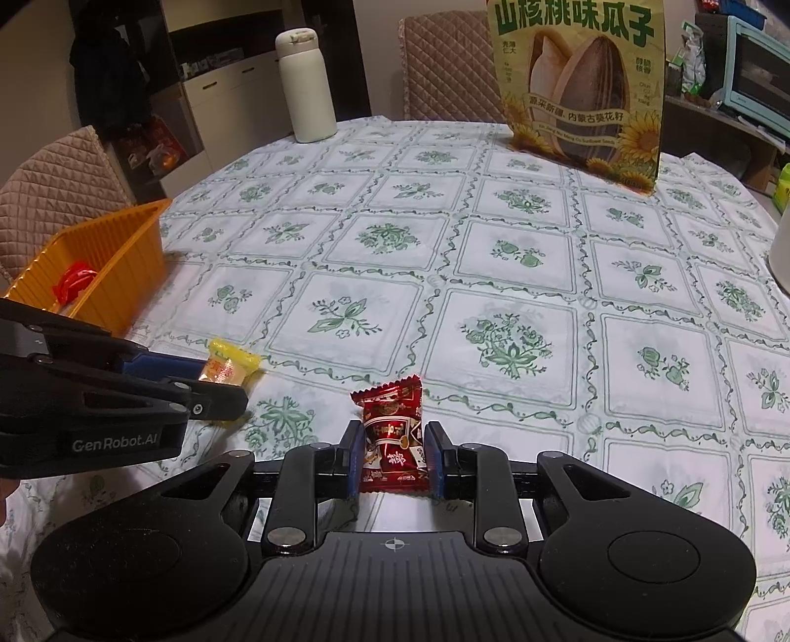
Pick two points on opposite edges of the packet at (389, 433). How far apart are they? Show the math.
Physical size ≈ 4.5 cm
Endpoints: (385, 384), (394, 491)
Apparent size = √((394 - 385)² + (491 - 384)²) = 107 px
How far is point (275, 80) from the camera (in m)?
2.177
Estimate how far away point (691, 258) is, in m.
0.235
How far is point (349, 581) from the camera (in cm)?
4.7
